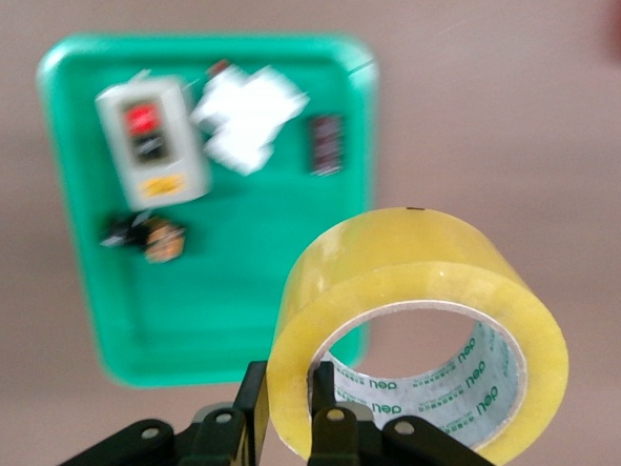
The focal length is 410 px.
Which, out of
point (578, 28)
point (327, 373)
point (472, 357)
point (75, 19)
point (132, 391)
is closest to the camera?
point (327, 373)

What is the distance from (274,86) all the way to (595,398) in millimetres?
532

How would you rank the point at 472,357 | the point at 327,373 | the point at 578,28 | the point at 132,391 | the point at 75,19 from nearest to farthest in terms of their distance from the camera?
the point at 327,373 → the point at 472,357 → the point at 75,19 → the point at 578,28 → the point at 132,391

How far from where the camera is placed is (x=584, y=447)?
1.733ft

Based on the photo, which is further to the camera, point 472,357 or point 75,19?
point 75,19

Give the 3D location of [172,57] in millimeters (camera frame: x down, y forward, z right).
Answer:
(-142, 328, -111)

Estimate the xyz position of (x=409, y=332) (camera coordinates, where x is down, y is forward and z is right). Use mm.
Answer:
(110, 449, 109)

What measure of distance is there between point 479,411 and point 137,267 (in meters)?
0.338

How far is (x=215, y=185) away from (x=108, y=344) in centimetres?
19.0

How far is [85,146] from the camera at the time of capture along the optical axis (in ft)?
1.127

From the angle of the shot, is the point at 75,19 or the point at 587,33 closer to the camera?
the point at 75,19

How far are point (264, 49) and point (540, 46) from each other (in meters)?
0.244

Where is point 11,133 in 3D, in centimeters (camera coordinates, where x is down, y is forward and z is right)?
(-8.6, 35.3, -25.9)

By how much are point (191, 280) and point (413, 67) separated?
0.952 feet

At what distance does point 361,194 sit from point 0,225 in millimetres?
336

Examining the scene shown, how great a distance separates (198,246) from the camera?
1.310 ft

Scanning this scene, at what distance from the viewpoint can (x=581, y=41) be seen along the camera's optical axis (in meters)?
0.355

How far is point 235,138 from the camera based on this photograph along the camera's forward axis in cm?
33.2

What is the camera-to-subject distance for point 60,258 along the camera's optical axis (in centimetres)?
39.5

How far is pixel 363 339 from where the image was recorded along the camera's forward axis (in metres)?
0.417

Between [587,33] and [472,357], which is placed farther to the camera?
[587,33]

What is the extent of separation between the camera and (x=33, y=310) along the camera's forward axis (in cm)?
41.2

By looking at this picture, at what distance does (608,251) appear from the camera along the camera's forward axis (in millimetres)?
430
